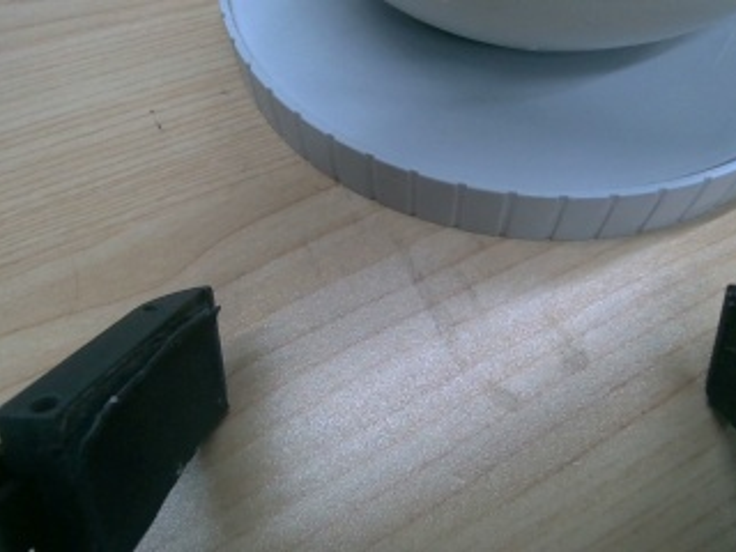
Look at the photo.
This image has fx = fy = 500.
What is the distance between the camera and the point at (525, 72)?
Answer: 12.1 centimetres
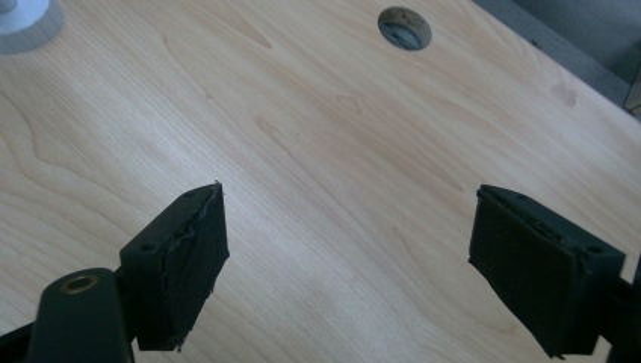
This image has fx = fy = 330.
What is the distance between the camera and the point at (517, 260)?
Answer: 7.7 centimetres
